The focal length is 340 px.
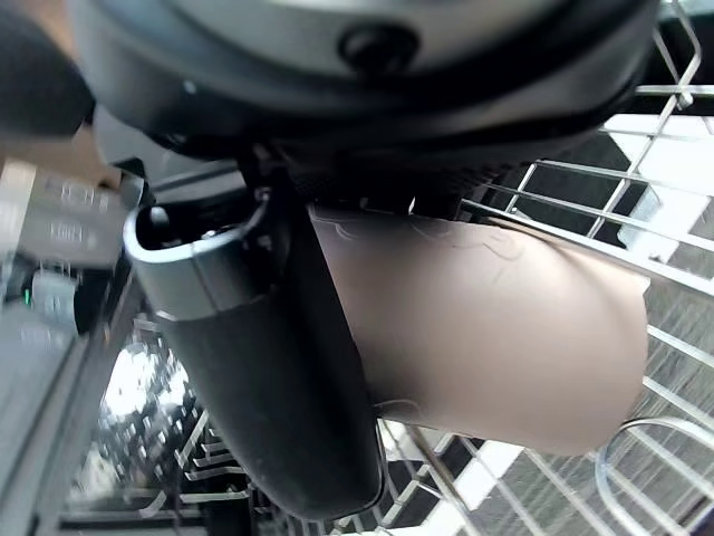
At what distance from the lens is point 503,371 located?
0.089 m

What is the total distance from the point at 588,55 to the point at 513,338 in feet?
0.204

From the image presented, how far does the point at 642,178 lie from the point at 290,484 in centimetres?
25.2

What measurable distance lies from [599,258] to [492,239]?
0.028 m

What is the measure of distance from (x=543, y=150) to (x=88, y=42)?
7.3 centimetres

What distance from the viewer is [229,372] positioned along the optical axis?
0.061 metres

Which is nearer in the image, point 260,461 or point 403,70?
point 403,70

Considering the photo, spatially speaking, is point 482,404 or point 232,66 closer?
point 232,66

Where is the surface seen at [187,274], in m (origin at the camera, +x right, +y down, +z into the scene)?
(-0.026, -0.001, 0.053)

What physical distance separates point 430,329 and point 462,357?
1.2 cm

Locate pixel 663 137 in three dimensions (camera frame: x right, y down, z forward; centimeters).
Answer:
(17.4, -8.0, 18.9)

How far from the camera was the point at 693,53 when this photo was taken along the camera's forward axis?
15.3 cm

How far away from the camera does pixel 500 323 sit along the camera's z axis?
8.7 cm

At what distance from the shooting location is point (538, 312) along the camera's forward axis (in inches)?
3.37

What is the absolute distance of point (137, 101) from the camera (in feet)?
0.168

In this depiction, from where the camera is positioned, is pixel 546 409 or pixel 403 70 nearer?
pixel 403 70

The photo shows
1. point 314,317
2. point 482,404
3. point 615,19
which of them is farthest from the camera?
point 482,404

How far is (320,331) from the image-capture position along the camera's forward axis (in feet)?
0.219

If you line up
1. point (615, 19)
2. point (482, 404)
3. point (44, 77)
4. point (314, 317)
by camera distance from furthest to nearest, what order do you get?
point (44, 77)
point (482, 404)
point (314, 317)
point (615, 19)

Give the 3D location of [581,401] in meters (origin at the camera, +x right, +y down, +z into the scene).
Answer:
(0.059, 0.032, 0.087)

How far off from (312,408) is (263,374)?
0.014 m

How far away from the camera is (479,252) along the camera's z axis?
9.0 centimetres

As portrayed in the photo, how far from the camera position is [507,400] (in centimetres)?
9.0
